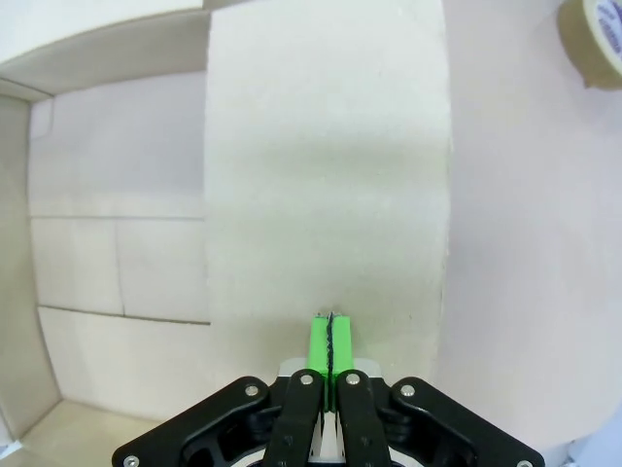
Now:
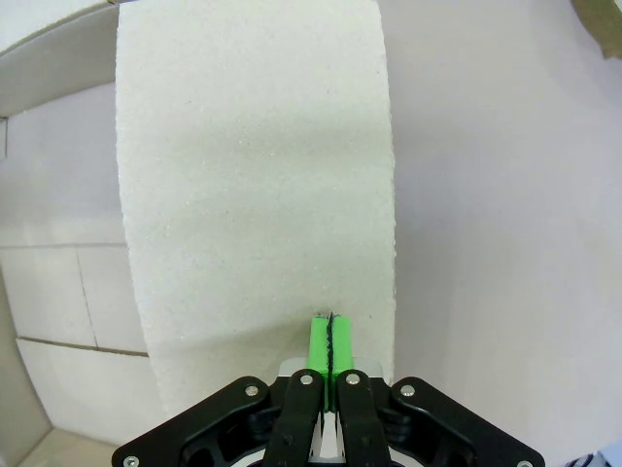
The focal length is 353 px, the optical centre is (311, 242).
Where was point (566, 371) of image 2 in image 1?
[545, 357]
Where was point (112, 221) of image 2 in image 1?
[156, 198]
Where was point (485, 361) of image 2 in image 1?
[474, 341]
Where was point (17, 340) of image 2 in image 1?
[39, 307]
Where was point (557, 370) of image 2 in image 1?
[537, 355]
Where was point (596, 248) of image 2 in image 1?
[572, 248]
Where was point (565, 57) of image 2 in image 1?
[551, 87]
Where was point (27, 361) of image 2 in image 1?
[46, 330]
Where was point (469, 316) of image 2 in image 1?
[462, 299]
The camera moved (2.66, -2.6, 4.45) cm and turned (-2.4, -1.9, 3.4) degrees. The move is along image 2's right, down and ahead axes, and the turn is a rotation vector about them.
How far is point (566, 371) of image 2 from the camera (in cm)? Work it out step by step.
Same point in image 1: (545, 357)
Lens distortion: too large to triangulate
Depth ≈ 25.1 cm
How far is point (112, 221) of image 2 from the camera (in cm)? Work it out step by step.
Same point in image 1: (156, 198)
Lens distortion: too large to triangulate
Depth ≈ 24.2 cm
